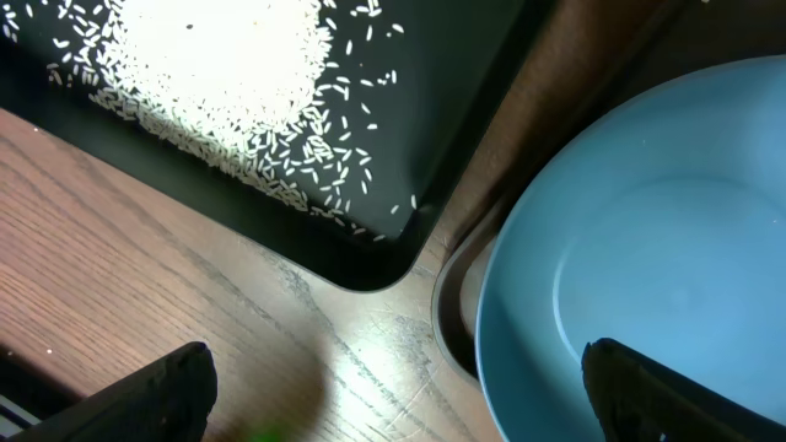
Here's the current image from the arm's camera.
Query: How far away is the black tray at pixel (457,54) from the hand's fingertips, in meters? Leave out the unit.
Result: 0.15
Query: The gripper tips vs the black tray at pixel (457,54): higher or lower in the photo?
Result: lower
